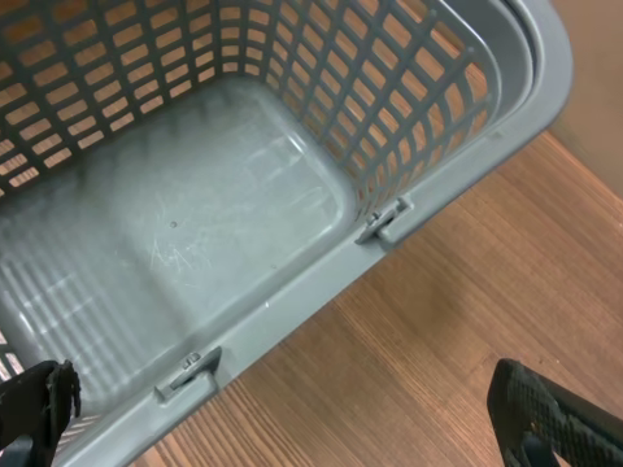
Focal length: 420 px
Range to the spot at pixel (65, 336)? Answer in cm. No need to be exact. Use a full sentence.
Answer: In this image, the depth of the spot at pixel (65, 336) is roughly 38 cm.
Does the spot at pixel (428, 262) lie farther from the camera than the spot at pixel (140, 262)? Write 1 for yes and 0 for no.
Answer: 1
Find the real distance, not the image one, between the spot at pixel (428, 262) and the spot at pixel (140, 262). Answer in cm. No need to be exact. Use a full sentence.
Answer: In the real scene, the spot at pixel (428, 262) and the spot at pixel (140, 262) are separated by 31 cm, point to point.
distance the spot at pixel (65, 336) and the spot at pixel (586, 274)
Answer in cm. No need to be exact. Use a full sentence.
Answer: Going straight from the spot at pixel (65, 336) to the spot at pixel (586, 274) covers 58 cm.
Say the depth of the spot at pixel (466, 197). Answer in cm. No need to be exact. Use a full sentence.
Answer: Relative to the camera, the spot at pixel (466, 197) sits at a depth of 53 cm.
